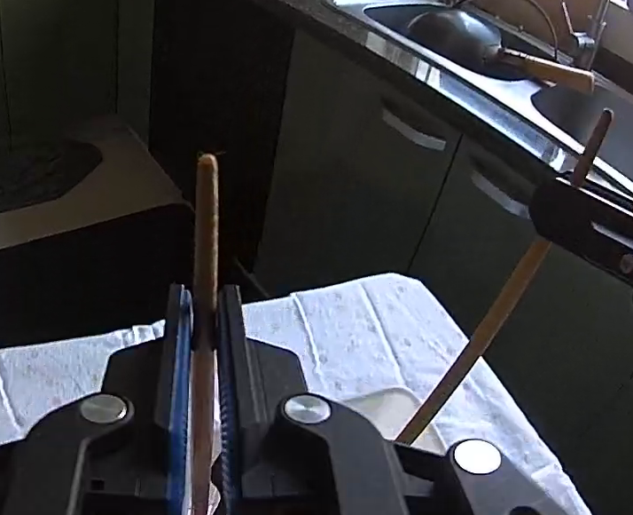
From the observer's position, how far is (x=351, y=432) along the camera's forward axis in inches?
3.19

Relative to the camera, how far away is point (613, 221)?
13.8 cm

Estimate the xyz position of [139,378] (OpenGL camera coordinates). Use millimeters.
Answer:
(-31, -23, -94)

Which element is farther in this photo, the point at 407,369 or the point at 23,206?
the point at 23,206

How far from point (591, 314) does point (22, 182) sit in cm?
164.4

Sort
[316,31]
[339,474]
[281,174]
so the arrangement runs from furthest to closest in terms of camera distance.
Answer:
[281,174] > [316,31] > [339,474]

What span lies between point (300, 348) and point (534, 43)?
0.866m

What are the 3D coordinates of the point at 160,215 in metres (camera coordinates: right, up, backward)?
(-0.471, 0.125, -1.610)

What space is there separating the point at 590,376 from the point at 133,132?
1753 millimetres

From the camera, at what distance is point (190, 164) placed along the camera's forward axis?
1.522 metres

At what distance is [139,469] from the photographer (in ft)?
0.246

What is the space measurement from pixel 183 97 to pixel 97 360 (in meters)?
1.137

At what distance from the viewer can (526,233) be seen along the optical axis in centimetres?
72.9

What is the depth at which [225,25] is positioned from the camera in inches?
44.61

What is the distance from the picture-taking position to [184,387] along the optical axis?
0.094 m

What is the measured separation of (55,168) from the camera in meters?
1.672

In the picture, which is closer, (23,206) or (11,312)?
(11,312)

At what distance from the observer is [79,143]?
5.903ft

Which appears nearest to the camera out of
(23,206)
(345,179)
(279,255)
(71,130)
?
(345,179)

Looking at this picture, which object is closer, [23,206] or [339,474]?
[339,474]

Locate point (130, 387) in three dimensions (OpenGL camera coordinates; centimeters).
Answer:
(-3.2, -2.4, -9.1)

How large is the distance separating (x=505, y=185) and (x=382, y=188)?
256mm

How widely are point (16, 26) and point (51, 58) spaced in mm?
180
